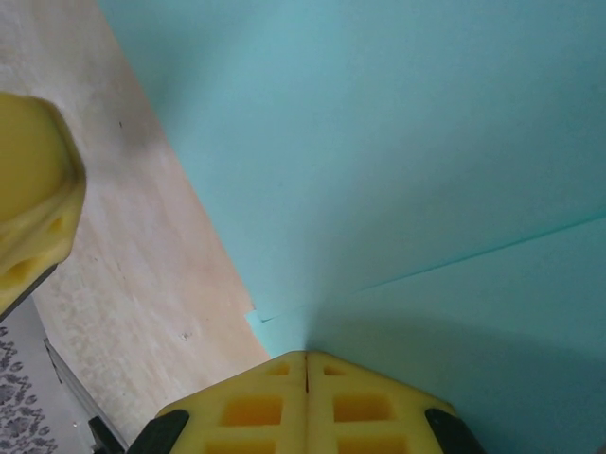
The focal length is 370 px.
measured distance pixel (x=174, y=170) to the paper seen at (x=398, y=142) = 7.6 centimeters
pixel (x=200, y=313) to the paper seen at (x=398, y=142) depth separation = 7.4 centimeters
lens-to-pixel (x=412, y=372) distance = 7.3 centimeters
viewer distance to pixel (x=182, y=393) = 17.7 centimeters
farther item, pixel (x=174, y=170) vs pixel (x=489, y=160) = Pixel (x=174, y=170)
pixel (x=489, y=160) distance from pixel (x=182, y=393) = 17.5 centimeters
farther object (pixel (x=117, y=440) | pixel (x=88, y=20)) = Pixel (x=117, y=440)
